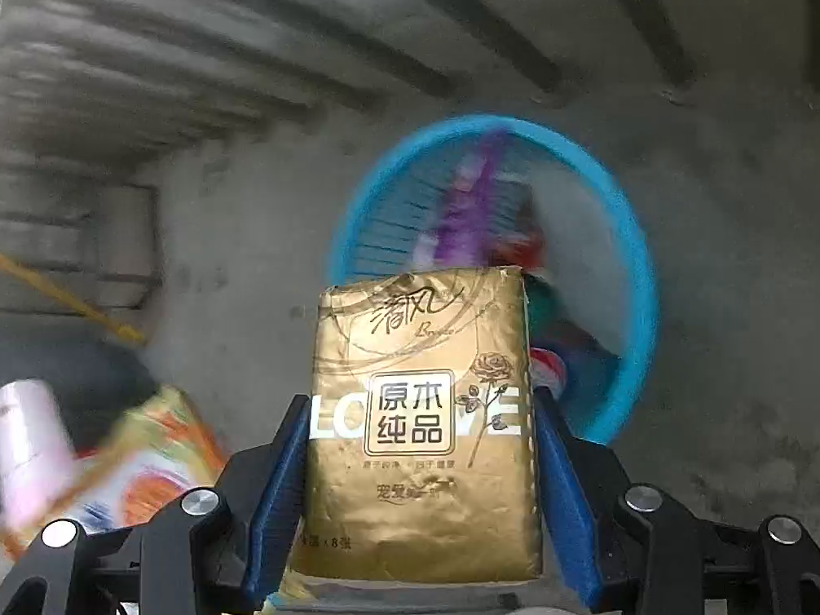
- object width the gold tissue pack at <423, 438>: 4.7 centimetres
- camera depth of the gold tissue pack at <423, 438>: 9.9 centimetres
